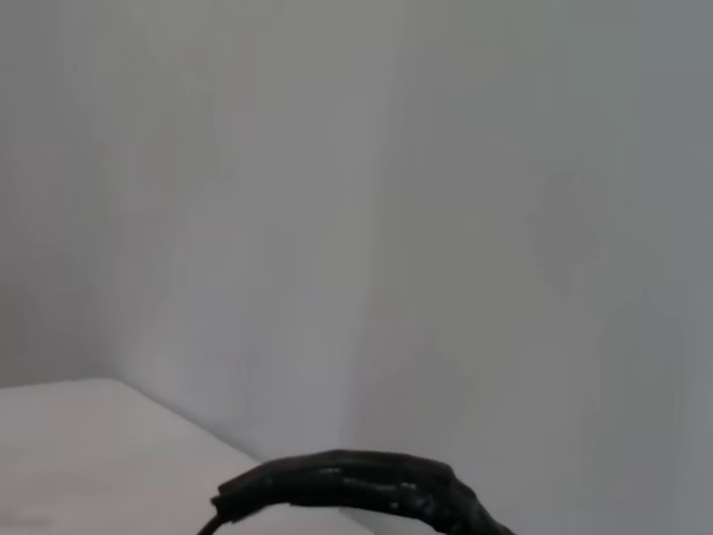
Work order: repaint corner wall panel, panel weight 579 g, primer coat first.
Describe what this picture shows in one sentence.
A shiny black curved object that looks wrapped arches up at the bottom edge, in front of a pale flat surface and plain greyish-white walls.
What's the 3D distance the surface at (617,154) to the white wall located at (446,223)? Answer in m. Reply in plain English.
Somewhere around 0.14 m.
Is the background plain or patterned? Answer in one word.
Plain
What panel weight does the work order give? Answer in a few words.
579 g
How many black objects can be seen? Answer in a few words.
One
